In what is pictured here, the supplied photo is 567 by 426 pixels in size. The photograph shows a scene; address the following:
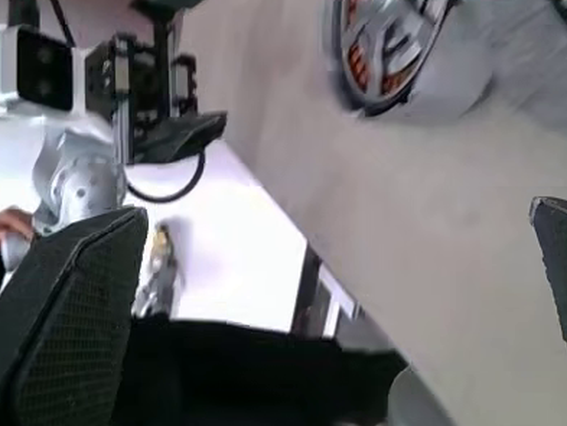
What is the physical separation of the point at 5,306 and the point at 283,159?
0.322 metres

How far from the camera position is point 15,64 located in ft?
0.985

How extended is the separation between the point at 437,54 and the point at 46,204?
329 millimetres

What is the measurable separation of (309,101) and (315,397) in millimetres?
651

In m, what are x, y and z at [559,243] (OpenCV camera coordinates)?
(0.045, 0.005, 0.094)

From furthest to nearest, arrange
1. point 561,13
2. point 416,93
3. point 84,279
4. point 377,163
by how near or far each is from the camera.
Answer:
point 377,163, point 416,93, point 561,13, point 84,279

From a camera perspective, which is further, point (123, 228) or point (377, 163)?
point (377, 163)

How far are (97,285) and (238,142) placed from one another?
42.6 centimetres

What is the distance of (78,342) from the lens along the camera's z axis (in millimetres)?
74

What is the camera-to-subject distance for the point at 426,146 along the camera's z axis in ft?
0.751

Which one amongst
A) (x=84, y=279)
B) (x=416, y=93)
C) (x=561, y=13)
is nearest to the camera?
(x=84, y=279)

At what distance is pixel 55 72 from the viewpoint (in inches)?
12.98

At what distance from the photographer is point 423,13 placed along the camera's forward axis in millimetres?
187

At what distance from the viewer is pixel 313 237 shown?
33.7cm

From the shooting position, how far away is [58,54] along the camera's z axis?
0.332 m

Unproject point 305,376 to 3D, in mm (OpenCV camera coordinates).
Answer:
(34, 252, 916)

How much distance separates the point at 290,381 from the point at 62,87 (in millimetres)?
674

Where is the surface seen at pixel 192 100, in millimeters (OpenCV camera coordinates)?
(-64, -79, 401)

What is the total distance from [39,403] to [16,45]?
0.930 ft

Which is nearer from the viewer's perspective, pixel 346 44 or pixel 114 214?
pixel 114 214

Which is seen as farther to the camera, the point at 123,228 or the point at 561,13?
the point at 561,13

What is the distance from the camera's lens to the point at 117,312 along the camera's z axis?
89 mm

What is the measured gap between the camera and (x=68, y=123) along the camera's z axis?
36.3 cm
